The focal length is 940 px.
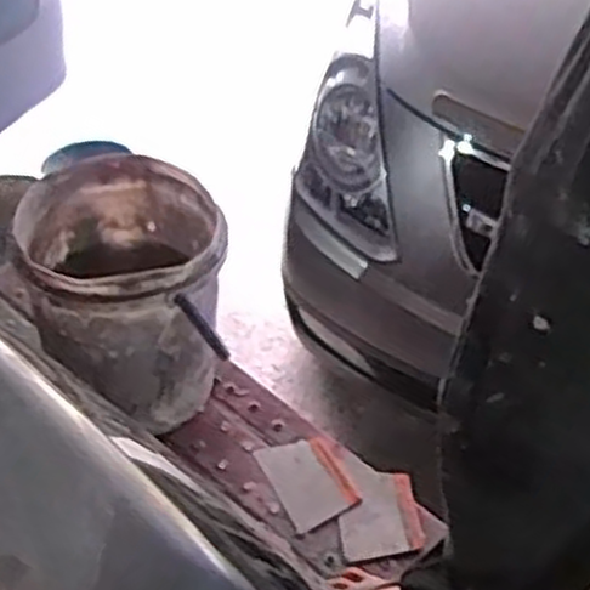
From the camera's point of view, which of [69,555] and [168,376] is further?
[168,376]

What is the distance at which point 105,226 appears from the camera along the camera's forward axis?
137.9 cm

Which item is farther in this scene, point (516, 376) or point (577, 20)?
point (577, 20)

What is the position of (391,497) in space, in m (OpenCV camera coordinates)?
(0.126, 0.272, 1.277)

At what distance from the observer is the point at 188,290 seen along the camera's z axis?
1163mm

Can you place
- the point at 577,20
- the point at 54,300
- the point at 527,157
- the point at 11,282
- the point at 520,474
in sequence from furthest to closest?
the point at 577,20
the point at 11,282
the point at 54,300
the point at 520,474
the point at 527,157

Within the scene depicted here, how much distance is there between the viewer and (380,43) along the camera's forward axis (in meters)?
2.15

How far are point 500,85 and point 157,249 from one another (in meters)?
1.08

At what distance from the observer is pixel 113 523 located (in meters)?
0.30

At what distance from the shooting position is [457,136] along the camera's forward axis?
206.5 cm

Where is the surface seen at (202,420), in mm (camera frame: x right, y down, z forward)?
(-136, 183, 1348)

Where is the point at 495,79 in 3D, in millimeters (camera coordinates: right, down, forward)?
(432, -471, 2174)

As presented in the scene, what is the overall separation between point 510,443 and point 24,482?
56.0 centimetres

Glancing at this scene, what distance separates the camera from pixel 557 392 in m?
0.72

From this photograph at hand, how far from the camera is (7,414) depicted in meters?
0.32

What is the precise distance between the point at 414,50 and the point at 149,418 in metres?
1.22

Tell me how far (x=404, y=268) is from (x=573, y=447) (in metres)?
1.34

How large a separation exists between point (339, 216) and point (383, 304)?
8.93 inches

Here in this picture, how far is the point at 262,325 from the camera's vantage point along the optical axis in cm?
288.0

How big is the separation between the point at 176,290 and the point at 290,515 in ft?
1.11

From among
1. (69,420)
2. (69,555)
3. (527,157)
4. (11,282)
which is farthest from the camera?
(11,282)

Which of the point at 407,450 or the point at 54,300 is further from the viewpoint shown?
the point at 407,450

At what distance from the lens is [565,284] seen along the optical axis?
0.67 meters
